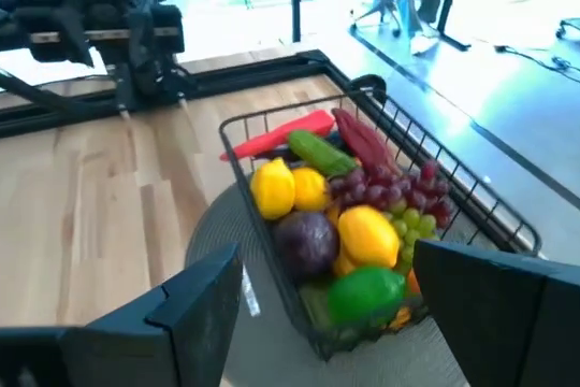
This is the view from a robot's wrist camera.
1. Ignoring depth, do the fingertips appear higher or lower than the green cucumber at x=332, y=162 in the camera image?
Lower.
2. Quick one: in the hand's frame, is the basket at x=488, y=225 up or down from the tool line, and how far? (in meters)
Down: 0.138 m.
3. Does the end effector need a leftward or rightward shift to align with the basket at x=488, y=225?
Right.
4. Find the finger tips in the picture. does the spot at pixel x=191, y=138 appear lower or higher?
Higher.
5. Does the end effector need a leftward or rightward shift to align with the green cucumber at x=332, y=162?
Right.
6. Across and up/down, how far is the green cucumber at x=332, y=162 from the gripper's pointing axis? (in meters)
Right: 0.030 m, down: 0.055 m.
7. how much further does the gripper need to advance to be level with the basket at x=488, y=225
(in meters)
0.309 m.
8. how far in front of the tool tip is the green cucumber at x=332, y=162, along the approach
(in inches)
12.1 in.
